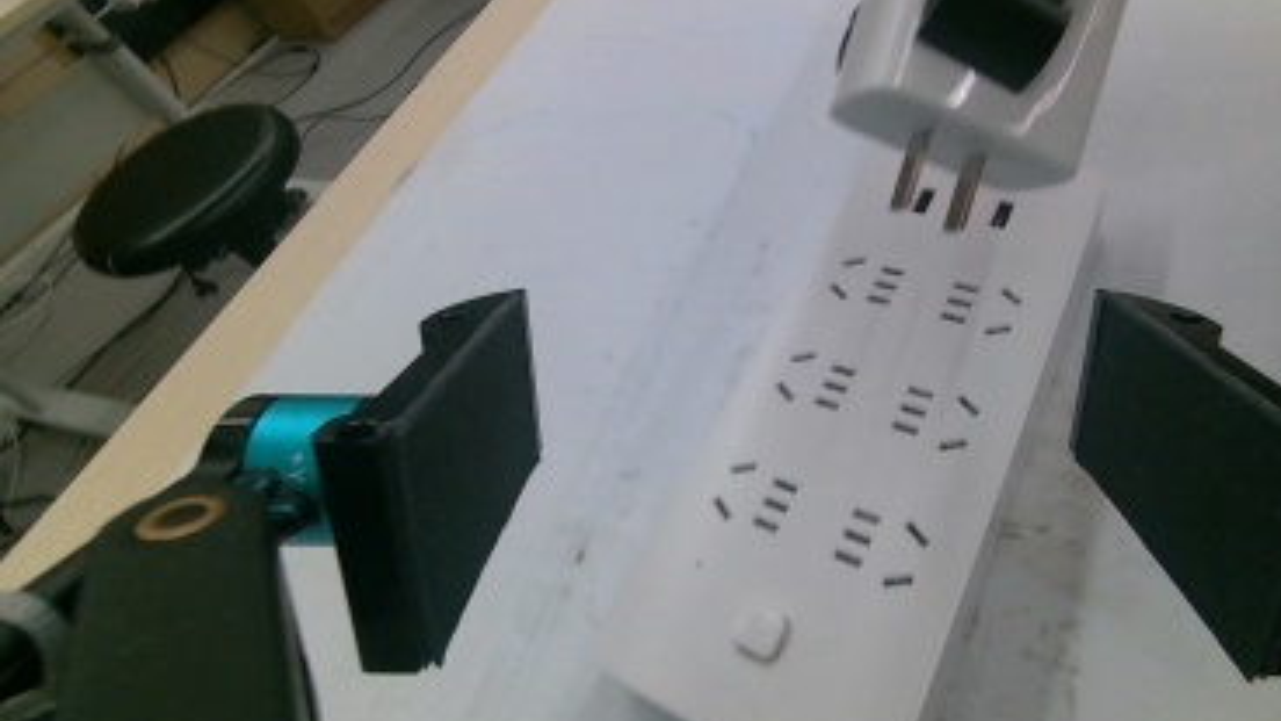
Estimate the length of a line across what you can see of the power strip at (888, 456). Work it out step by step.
Physical size ≈ 7.8 cm
Endpoints: (746, 405), (998, 496)
Size in pixels = √((998 - 746)² + (496 - 405)²) = 268 px
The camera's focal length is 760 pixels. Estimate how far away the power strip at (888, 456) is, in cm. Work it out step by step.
Depth = focal length · physical size / size in pixels = 760 · 7.8 / 268 = 22.1 cm
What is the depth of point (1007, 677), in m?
0.201
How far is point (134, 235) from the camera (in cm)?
94.7
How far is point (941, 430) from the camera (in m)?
0.217
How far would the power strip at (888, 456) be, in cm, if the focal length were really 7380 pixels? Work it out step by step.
Depth = focal length · physical size / size in pixels = 7380 · 7.8 / 268 = 214.8 cm
